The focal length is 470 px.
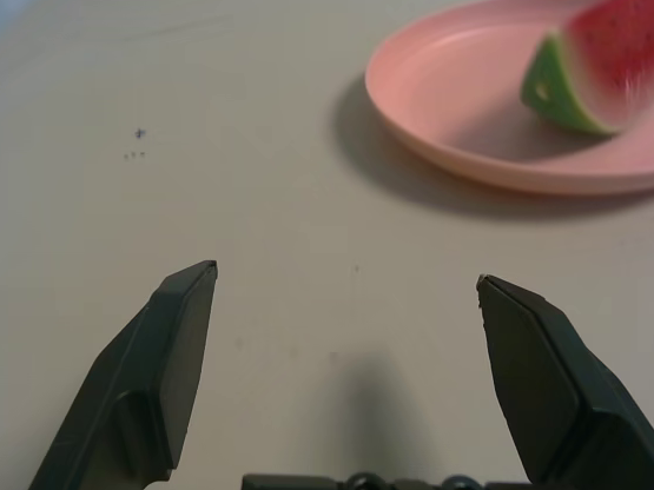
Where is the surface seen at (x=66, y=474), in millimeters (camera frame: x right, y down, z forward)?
(-36, 32, 62)

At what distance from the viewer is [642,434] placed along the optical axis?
2.90 inches

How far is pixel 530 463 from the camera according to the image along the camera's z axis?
9.4cm

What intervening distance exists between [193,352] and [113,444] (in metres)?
0.031

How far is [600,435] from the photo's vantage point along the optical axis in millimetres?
79

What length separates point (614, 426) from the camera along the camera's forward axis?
0.253 ft

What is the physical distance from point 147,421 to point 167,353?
1.2 cm

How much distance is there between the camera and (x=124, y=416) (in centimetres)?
7.6

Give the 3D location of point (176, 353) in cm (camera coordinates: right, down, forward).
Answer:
(-2.9, 2.1, 8.8)

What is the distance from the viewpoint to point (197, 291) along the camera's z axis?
10.6 centimetres

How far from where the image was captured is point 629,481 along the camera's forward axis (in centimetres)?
7.4

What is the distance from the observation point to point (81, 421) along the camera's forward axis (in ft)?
0.230

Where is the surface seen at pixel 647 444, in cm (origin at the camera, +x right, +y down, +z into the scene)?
(4.9, 3.1, 7.2)

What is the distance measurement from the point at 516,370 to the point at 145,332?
0.260 ft

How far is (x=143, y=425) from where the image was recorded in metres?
0.079
